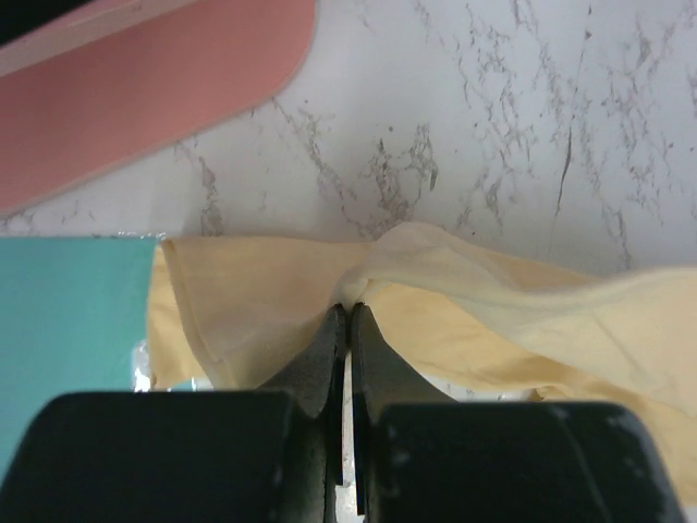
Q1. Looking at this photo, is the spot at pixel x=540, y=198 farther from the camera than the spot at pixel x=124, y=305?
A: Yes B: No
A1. A: Yes

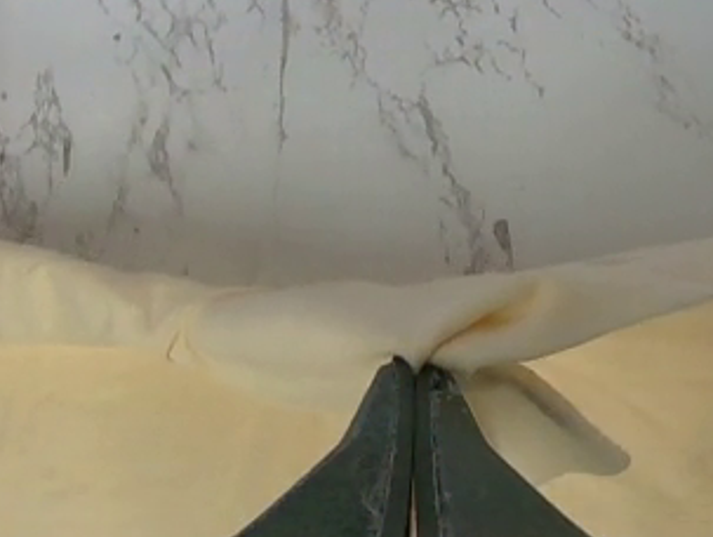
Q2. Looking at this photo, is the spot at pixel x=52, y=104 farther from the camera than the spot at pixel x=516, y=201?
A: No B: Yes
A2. B: Yes

